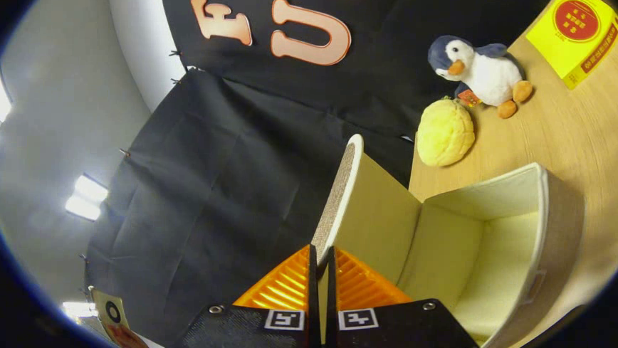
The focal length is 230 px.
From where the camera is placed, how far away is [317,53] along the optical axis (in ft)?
2.51

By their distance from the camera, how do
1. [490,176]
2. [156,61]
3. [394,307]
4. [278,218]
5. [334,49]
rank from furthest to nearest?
1. [156,61]
2. [278,218]
3. [334,49]
4. [490,176]
5. [394,307]

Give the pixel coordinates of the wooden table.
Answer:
(577, 134)

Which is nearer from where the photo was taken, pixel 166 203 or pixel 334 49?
pixel 334 49

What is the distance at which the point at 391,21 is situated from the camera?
0.52m

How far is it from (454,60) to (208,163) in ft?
3.43

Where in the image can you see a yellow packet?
(577, 34)

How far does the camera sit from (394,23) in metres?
0.52

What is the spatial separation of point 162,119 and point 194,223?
687 millimetres

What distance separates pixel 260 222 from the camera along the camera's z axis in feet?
3.14

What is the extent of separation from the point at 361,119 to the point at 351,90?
0.586 ft

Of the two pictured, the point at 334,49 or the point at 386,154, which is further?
the point at 386,154

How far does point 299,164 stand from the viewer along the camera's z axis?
40.70 inches

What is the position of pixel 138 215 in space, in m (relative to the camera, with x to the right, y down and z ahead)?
(-0.869, 0.272, 0.945)

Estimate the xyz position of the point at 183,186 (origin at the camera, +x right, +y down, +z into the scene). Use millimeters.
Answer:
(-595, 79, 996)

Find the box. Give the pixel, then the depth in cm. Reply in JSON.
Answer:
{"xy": [498, 241], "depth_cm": 25.6}

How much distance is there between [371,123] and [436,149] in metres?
0.59

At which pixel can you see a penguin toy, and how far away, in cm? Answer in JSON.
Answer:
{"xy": [485, 74], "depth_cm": 30.8}

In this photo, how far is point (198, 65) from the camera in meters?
1.12

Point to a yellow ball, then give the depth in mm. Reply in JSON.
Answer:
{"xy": [446, 133], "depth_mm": 430}

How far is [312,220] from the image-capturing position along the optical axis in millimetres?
964

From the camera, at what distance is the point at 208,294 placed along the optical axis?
85.4cm
